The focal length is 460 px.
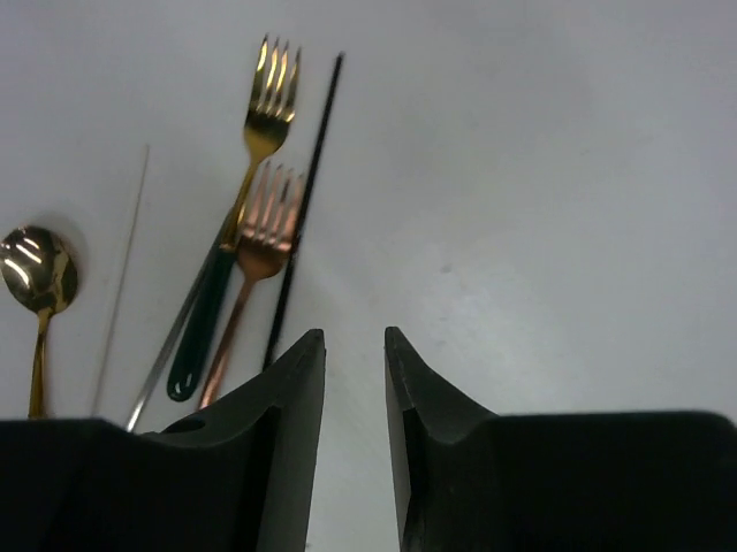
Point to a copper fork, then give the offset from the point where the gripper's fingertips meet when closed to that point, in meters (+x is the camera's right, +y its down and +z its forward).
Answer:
(267, 213), offset (-0.049, -0.054, 0.090)

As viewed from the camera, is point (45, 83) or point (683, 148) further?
point (683, 148)

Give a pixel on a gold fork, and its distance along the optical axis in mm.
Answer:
(271,92), 236 mm

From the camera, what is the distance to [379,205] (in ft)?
0.81

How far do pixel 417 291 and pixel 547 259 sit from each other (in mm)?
75

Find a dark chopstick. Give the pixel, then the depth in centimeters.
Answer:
(308, 192), 24.3 centimeters

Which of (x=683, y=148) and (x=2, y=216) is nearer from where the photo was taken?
(x=2, y=216)

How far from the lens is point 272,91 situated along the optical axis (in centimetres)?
23.6

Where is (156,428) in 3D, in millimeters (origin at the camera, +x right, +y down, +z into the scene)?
(-115, 80, 241)

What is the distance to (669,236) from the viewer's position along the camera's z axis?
0.26m

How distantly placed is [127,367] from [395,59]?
218 millimetres

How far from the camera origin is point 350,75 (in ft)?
0.79

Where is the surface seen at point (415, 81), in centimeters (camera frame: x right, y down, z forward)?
(2.4, -10.7, 24.4)

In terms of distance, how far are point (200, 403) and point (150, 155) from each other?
0.438 ft

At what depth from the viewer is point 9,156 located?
23.3 centimetres

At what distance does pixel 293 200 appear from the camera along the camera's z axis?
24.1cm

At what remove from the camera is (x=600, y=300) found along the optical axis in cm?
25.4

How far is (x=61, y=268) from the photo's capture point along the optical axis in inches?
9.01

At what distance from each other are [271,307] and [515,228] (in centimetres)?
14.0
